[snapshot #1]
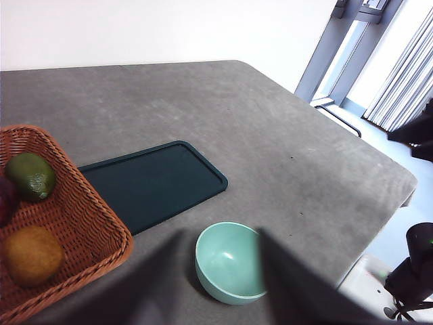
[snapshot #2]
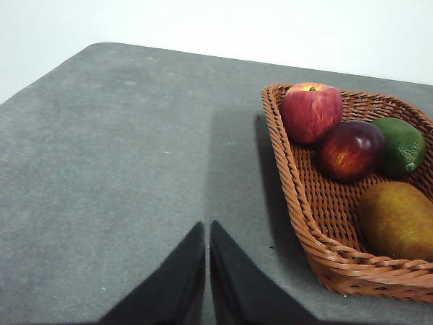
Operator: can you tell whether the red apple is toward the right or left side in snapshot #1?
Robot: left
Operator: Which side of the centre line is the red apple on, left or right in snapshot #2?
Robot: right
